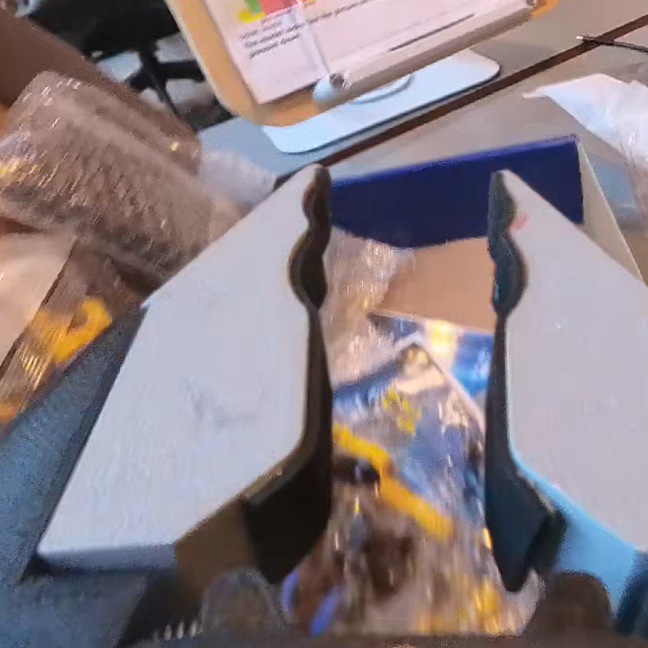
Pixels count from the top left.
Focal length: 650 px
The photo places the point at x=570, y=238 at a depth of 102mm.
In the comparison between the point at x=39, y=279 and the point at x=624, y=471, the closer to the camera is the point at x=624, y=471.
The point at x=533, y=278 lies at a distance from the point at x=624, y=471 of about 35mm.
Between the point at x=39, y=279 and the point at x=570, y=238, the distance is 254mm.
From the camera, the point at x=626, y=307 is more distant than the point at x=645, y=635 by 24mm.
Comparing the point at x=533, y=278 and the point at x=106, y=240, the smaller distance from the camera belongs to the point at x=533, y=278.
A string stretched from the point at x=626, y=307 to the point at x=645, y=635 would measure 42mm.
